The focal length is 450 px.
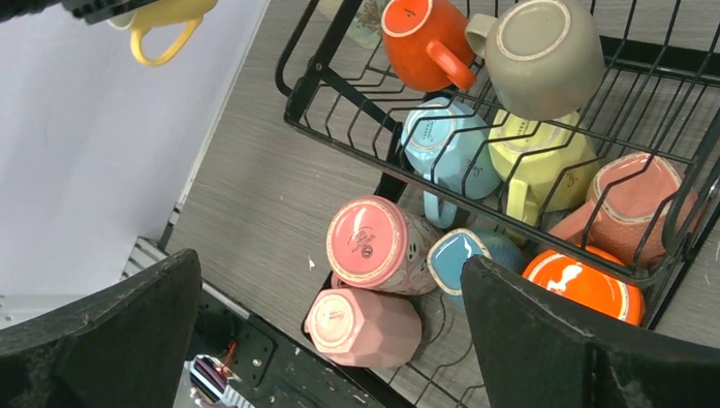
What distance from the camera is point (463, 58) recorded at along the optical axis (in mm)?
318

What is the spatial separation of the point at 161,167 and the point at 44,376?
2.755 feet

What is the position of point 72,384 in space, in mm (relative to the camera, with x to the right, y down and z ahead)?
(-50, 32, 75)

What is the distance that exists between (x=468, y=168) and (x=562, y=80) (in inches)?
5.65

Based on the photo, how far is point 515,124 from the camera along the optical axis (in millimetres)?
365

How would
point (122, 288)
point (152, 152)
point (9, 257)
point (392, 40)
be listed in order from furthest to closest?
point (152, 152)
point (9, 257)
point (392, 40)
point (122, 288)

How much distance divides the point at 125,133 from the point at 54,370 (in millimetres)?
791

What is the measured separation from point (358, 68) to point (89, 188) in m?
0.500

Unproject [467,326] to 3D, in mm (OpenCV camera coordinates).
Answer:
(111, 127, 467)

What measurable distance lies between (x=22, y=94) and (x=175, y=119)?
0.810 feet

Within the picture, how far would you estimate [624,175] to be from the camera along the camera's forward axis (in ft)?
1.056

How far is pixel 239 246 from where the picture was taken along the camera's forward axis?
0.692m

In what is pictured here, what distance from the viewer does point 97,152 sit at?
0.734 m

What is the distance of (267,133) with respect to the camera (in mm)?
725

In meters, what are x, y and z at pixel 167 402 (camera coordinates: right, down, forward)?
(-0.053, 0.054, 0.119)

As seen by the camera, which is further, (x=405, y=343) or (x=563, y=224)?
(x=405, y=343)

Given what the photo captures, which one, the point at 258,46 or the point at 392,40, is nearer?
the point at 392,40

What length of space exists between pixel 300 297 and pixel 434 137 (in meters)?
0.311

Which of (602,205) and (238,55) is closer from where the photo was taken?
(602,205)

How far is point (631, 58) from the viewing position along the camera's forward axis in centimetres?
43.3

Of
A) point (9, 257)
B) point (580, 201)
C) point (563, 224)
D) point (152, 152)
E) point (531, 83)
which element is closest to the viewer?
point (531, 83)

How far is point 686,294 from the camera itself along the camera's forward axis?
39.4 cm

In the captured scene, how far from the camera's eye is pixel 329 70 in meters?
0.364
